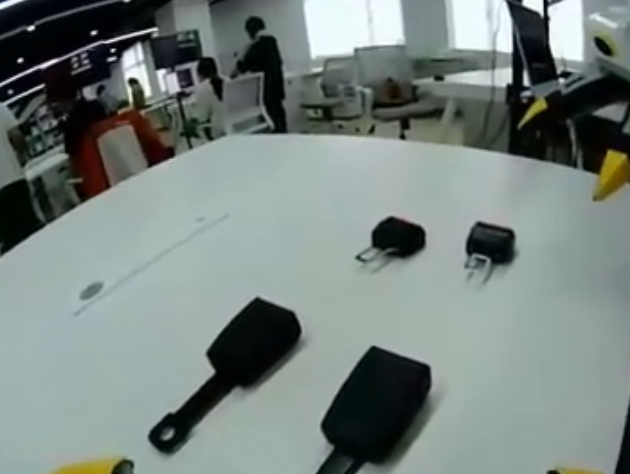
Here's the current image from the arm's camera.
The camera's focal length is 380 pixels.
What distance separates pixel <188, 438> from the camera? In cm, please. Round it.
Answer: The camera is 24 cm from pixel <188, 438>.
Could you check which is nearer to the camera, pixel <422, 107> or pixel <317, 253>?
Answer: Pixel <317, 253> is in front.
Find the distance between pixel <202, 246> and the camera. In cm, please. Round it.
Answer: Approximately 51 cm.
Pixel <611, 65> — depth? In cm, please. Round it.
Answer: The depth is 25 cm.
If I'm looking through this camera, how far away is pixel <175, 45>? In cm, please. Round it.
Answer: Approximately 395 cm.
